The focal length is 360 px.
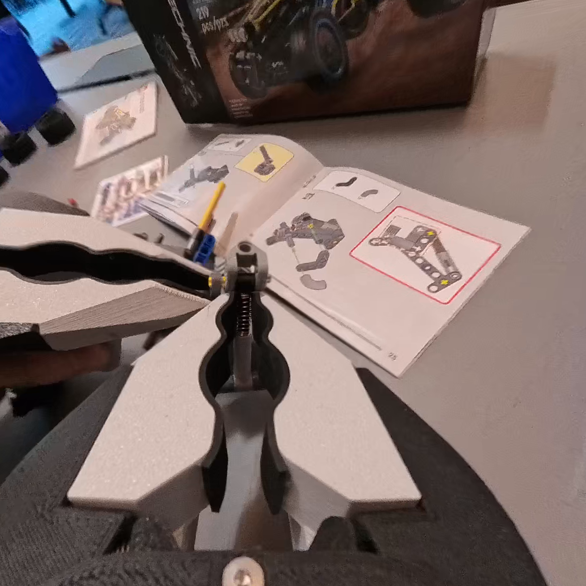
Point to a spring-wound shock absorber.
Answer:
[243,303]

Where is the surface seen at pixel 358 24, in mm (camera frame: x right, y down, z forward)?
(37, -167, 256)

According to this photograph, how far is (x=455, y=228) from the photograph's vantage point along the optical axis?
0.697 feet

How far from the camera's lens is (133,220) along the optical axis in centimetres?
30.4

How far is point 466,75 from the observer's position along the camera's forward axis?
26.0 centimetres

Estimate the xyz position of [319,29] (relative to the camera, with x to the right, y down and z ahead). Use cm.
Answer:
(1.3, -17.2, 26.5)

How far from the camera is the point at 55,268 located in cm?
14.7

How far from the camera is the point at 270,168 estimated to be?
0.893 ft

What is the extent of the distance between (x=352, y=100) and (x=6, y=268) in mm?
262

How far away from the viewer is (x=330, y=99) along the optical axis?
30.0 centimetres

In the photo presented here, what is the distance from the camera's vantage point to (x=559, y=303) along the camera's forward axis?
174 millimetres

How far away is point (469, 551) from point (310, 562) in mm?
26

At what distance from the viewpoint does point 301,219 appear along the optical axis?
239 mm

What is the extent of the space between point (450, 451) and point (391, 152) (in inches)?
9.14
